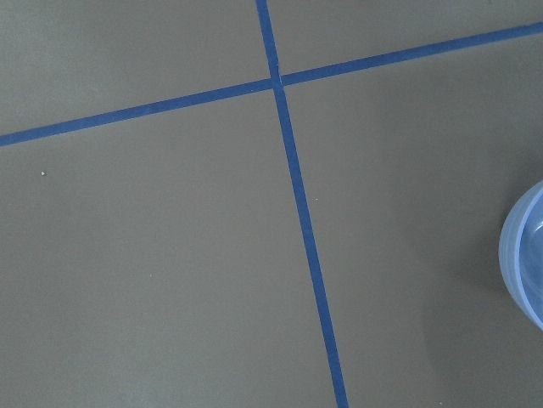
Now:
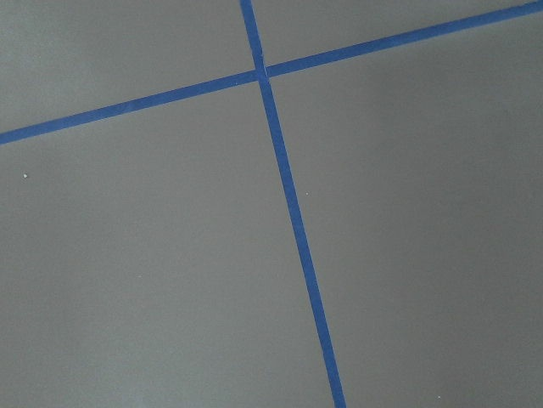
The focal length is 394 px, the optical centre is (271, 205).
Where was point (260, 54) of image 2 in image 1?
[276, 63]
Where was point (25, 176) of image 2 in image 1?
[43, 173]
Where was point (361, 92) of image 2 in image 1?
[372, 103]
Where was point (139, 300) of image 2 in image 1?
[149, 299]
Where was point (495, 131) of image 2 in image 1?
[500, 144]
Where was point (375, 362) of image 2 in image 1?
[379, 367]
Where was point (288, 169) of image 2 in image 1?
[300, 175]
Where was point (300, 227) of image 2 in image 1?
[309, 232]
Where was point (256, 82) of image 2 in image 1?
[271, 90]
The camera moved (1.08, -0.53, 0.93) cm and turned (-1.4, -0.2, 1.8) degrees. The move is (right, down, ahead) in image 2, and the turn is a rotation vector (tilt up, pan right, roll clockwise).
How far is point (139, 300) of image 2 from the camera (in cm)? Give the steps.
Same point in image 1: (149, 299)
Lens distortion: small
Without the rotation = (149, 299) rotated by (1.4, 0.2, -1.8) degrees = (154, 293)
Parallax in x = 154 - 139 = 15 px
Pixels from centre = 154 - 271 = -117 px
Depth = (focal length × move right - pixels from centre × move ahead) / parallax = (394 × 1.08 - (-117) × 0.93) / 15 = (425.52 - (-108.81)) / 15 = 534.33 / 15 = 35.6 cm
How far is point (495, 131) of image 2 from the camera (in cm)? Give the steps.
Same point in image 1: (500, 144)
Lens distortion: small
Without the rotation = (500, 144) rotated by (1.4, 0.2, -1.8) degrees = (501, 127)
Parallax in x = 501 - 495 = 6 px, too small to triangulate
Estimated depth ≈ 34.7 cm
